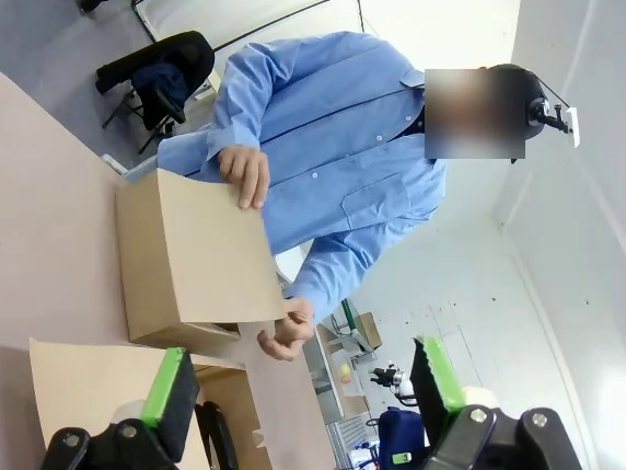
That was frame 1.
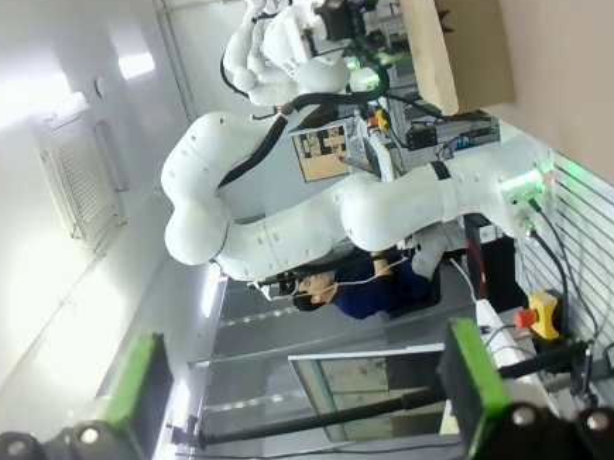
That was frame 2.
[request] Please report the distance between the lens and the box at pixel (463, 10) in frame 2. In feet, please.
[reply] Depth: 2 feet.
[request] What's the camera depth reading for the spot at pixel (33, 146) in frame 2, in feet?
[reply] Its depth is about 8 feet.
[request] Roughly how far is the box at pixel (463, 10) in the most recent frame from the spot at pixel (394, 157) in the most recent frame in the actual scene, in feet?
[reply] 6 feet or so.
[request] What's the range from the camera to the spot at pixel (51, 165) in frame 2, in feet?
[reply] About 9 feet from the camera.
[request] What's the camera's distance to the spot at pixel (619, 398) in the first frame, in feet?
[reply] That's 8 feet.
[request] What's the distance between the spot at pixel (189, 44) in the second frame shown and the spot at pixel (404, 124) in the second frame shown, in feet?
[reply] Approximately 14 feet.
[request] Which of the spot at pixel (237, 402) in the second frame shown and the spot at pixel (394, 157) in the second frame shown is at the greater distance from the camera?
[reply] The spot at pixel (237, 402) in the second frame shown, it's more distant.
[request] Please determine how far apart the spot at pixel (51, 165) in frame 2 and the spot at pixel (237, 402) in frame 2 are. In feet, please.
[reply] I get 7 feet.
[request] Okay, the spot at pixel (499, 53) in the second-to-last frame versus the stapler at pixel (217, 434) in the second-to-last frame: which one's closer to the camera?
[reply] It's the stapler at pixel (217, 434) in the second-to-last frame.
